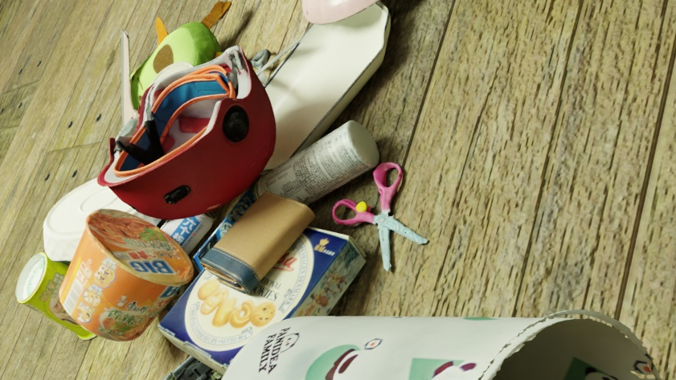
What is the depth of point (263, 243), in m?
0.786
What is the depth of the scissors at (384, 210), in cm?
76.8
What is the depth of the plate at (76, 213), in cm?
108.5
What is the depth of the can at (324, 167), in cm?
84.5
